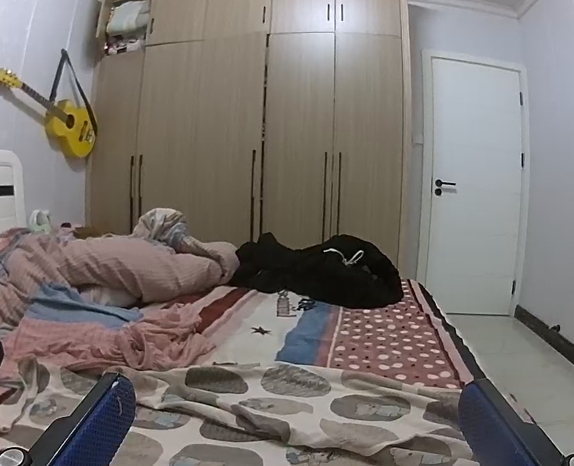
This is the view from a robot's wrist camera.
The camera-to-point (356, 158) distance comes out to 2.2 metres.
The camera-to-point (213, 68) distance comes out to 2.3 metres.
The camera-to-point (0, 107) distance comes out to 1.6 metres.
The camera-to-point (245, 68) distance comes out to 2.3 metres.
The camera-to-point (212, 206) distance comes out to 2.4 metres.
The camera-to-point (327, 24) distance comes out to 2.2 metres.
